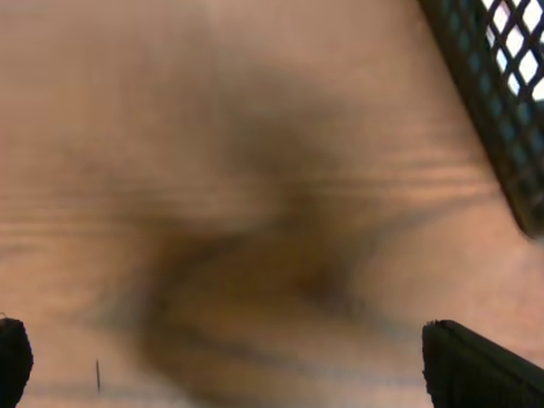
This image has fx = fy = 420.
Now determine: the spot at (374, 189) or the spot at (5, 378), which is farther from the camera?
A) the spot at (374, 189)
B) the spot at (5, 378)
A)
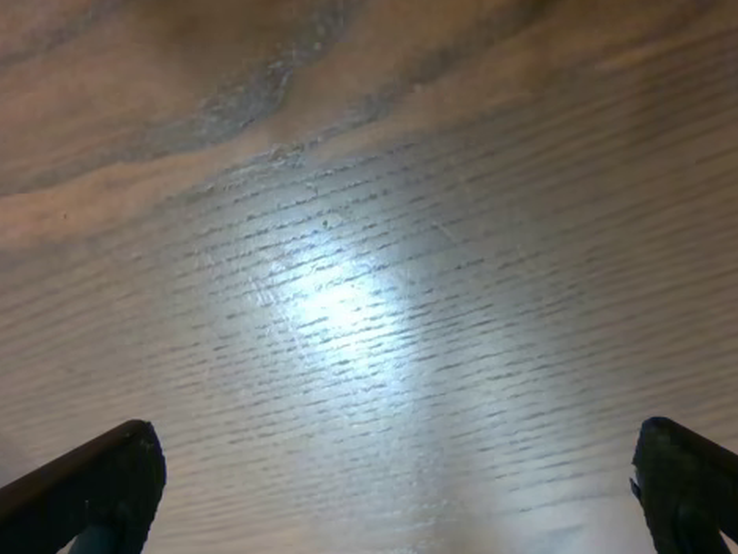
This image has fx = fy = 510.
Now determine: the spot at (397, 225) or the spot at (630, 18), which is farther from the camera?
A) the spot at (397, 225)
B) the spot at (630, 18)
A)
